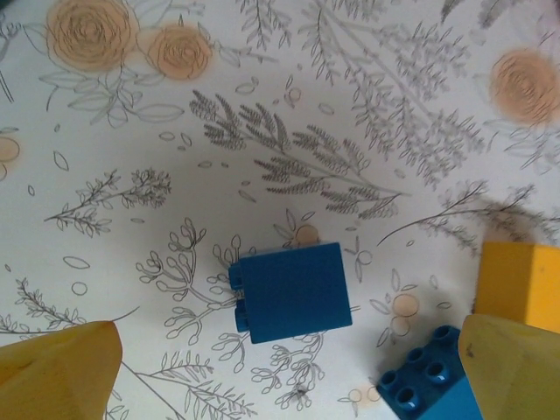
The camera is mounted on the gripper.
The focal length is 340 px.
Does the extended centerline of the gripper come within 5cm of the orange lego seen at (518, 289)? no
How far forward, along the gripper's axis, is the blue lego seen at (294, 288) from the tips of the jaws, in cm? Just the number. 3.4
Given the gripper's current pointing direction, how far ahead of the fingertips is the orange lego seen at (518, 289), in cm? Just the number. 4.4
